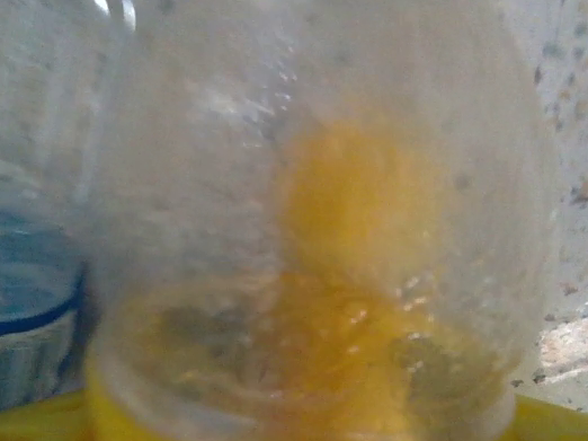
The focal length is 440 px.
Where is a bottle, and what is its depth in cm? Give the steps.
Position in the image: (329, 214)
Edge pixels: (110, 245), (552, 245)
Apparent size = 552 - 110 = 442 px
True size ~ 10.2 cm
Depth = focal length * true size / apparent size = 440 * 10.2 / 442 = 10.2 cm
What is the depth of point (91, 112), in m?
0.11
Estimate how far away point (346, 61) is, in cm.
9.3
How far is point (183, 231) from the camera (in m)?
0.11
